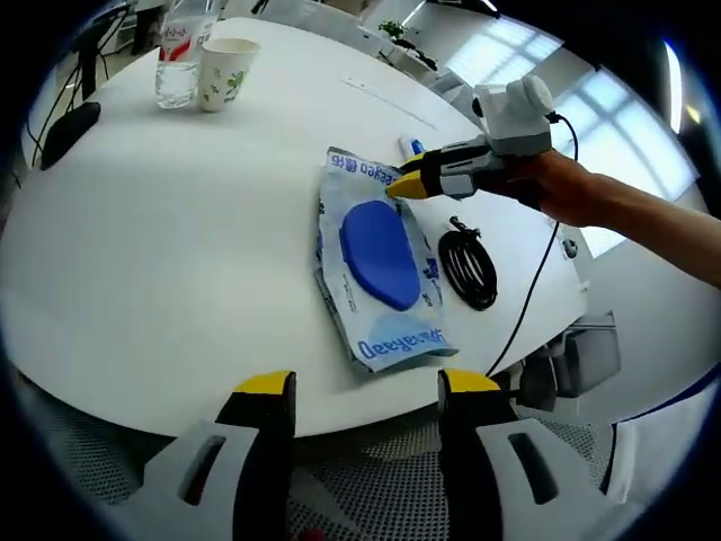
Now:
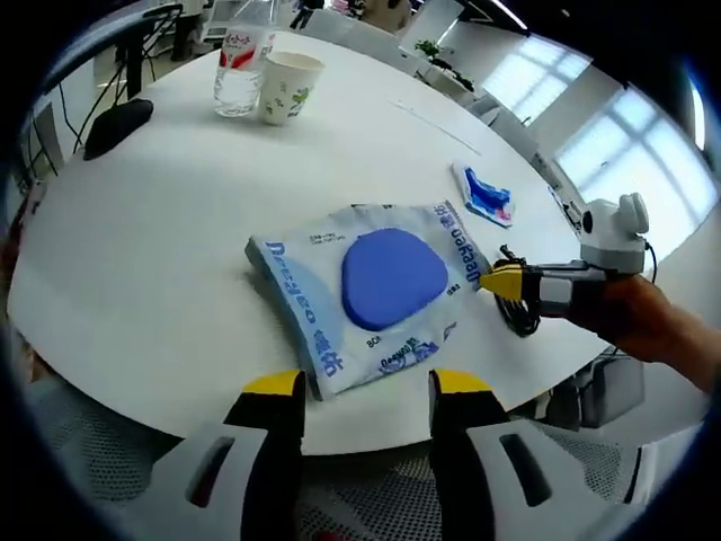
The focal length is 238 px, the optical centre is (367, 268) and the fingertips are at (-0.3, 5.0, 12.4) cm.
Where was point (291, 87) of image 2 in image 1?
[225, 72]
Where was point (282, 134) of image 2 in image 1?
[220, 120]
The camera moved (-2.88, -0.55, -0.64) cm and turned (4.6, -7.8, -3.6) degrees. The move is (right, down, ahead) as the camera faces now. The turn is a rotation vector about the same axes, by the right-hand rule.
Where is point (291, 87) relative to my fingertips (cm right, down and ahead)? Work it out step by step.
In image 1: (225, 72)
Lens distortion: too large to triangulate
Depth ≈ 17.8 cm
Right of the camera ≈ -7.7 cm
Down from the camera ≈ -18.1 cm
Offset = (right, down, depth) − fingertips = (-7.7, -18.1, 17.8) − (-0.3, 5.0, 12.4) = (-7.4, -23.1, 5.4) cm
Between the fingers? no
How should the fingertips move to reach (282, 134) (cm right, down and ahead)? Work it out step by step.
In image 1: (220, 120)
Lens distortion: too large to triangulate
Depth ≈ 21.9 cm
Right of the camera ≈ -9.4 cm
Down from the camera ≈ -14.6 cm
Offset = (right, down, depth) − fingertips = (-9.4, -14.6, 21.9) − (-0.3, 5.0, 12.4) = (-9.1, -19.6, 9.5) cm
Between the fingers? no
